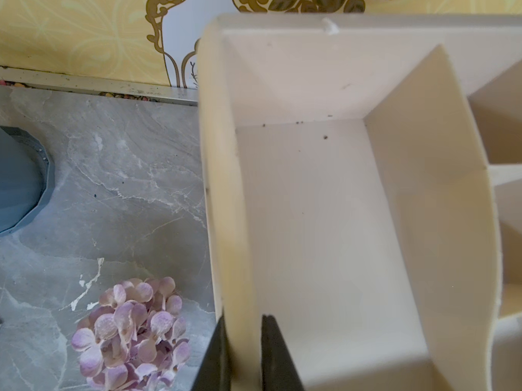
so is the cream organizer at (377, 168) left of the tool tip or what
No.
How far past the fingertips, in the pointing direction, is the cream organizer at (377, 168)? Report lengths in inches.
About 3.4 in.
